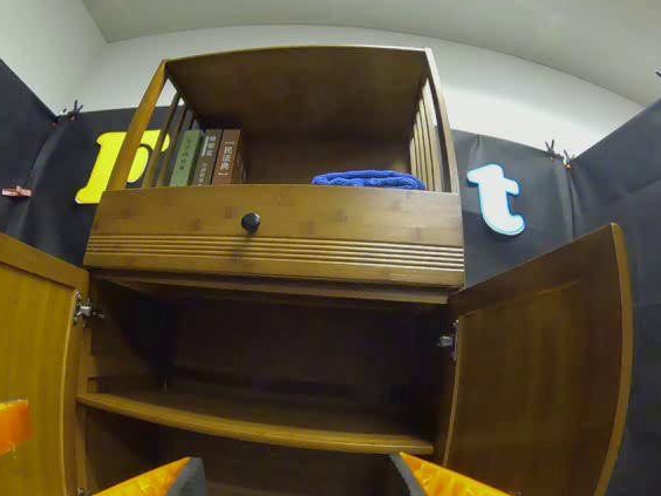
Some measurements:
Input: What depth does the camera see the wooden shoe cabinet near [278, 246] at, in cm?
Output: 48.8 cm
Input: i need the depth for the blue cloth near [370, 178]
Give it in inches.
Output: 24.0 in
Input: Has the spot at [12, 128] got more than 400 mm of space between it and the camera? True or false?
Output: True
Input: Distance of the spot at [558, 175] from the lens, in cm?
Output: 120.4 cm
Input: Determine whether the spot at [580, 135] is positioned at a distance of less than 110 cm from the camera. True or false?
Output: False
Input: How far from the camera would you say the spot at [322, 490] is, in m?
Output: 0.691 m
